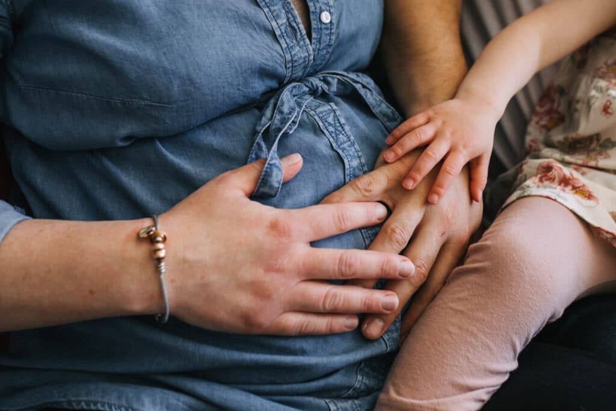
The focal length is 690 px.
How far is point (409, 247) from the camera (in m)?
0.554
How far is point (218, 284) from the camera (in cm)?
46.7
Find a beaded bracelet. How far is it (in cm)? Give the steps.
Pixel: (159, 260)
Opposite edges: (152, 215), (165, 322)
Span in the image = sqrt((165 - 152)**2 + (322 - 215)**2) = 108 px
Actual span ~ 7.0 cm
Depth = focal length * actual span / span in the image = 690 * 7.0 / 108 = 44.7 cm
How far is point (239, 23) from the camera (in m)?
0.504
